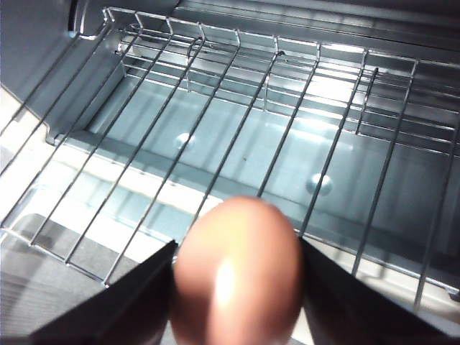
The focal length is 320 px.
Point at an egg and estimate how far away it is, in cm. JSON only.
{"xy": [238, 279], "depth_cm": 8.4}
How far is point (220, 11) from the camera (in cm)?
29.2
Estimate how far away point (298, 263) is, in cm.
9.5
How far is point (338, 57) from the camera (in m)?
0.224
